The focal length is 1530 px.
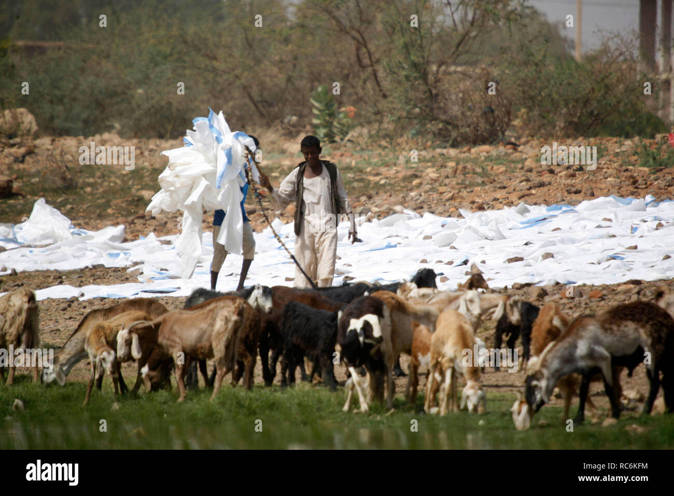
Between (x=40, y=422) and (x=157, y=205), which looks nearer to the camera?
(x=40, y=422)

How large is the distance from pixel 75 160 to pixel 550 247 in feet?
72.5

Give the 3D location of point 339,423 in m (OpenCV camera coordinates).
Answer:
(0.02, 1.37, 11.89)

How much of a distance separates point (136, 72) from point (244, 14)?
198 inches

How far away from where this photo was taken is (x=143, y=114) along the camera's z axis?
51.2 meters

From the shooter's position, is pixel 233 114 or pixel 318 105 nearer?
pixel 318 105

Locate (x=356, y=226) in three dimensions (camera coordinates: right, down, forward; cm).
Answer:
(36, -37, 2723)

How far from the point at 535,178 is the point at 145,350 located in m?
17.2

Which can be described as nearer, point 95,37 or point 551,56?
point 551,56

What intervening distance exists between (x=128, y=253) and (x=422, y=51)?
18.3 m

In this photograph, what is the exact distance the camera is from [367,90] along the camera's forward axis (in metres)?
48.1

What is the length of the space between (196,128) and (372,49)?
32.5 metres

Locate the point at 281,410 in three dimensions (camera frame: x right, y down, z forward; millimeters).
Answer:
(-458, 1332, 12547)

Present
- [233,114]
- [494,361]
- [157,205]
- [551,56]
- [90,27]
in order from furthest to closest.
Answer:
1. [90,27]
2. [233,114]
3. [551,56]
4. [157,205]
5. [494,361]

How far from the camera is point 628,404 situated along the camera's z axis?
40.1 feet

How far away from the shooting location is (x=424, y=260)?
72.9 ft

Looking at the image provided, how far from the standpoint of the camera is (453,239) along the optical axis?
23594mm

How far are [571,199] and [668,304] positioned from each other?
1406 cm

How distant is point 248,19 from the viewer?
2221 inches

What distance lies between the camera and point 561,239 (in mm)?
21844

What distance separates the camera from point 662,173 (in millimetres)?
28047

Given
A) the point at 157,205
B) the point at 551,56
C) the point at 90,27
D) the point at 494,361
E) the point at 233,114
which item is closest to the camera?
the point at 494,361

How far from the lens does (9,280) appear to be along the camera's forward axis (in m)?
24.4
